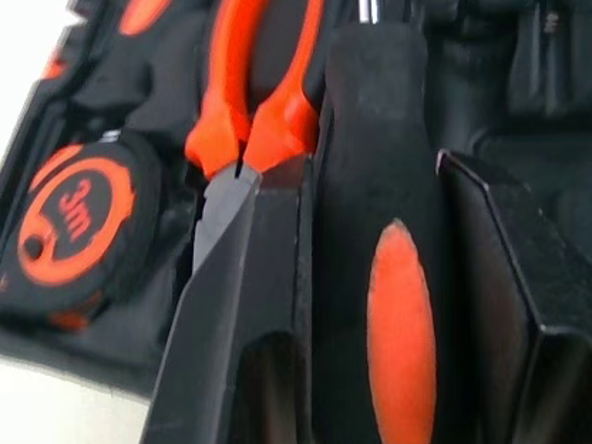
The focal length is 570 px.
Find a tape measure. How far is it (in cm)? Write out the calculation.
Pixel: (76, 255)
Edge pixels: (49, 322), (122, 132)
Size in the image = √((122 − 49)² + (322 − 132)²) = 204 px
True size ≈ 6.0 cm
Depth = focal length × true size / size in the image = 570 × 6.0 / 204 = 16.8 cm
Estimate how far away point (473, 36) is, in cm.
15.1
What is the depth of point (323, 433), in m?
0.066
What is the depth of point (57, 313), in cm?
15.1
